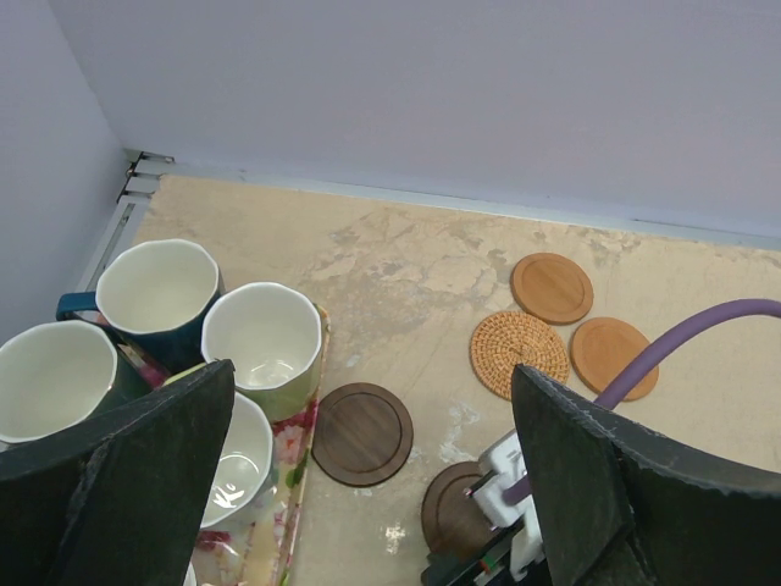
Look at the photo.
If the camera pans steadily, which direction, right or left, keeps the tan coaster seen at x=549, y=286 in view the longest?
right
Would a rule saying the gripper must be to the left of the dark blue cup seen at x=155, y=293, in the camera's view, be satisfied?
no
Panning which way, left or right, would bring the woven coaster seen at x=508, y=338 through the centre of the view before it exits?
right
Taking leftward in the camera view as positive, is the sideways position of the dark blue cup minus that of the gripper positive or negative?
positive
